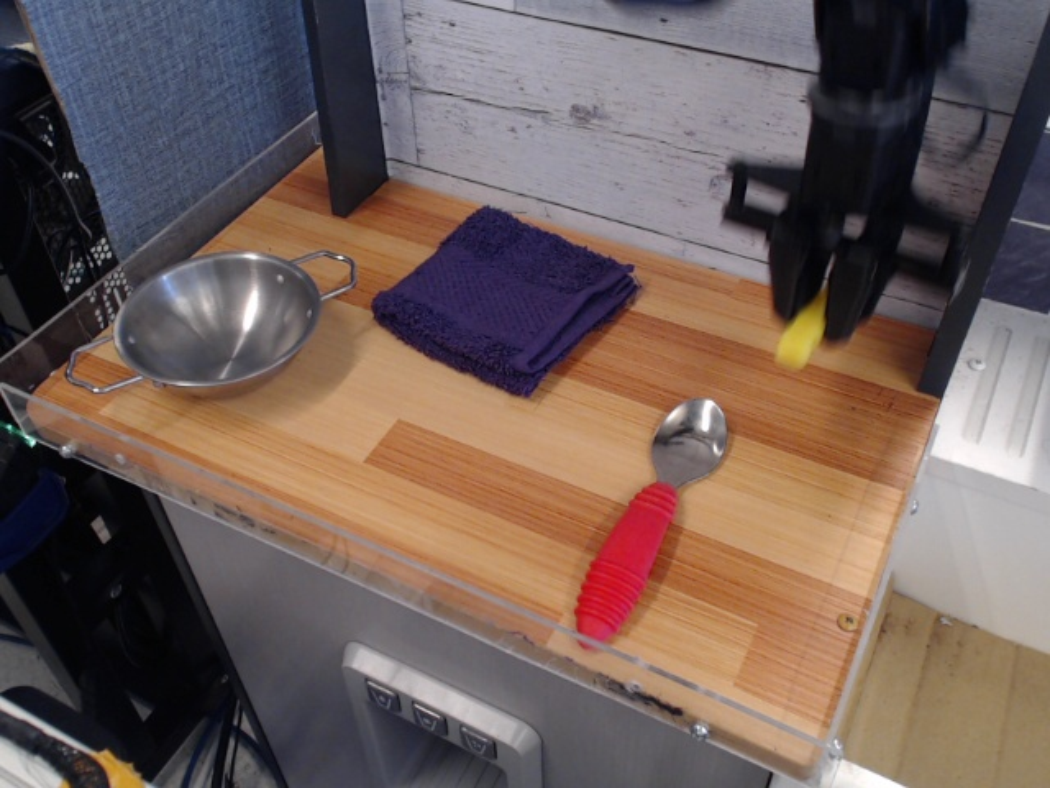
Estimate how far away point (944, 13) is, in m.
0.337
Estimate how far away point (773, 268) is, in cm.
42.4
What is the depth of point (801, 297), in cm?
43.7
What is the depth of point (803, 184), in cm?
39.5
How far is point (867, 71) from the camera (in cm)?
35.1
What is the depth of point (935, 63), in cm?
35.1
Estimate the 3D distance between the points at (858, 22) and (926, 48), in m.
0.024
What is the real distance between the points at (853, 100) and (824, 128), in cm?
1.9
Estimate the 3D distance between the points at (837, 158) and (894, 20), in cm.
5.7
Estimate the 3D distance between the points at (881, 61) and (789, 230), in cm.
8.0
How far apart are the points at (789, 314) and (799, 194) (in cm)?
5.8
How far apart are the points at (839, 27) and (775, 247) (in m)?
0.096
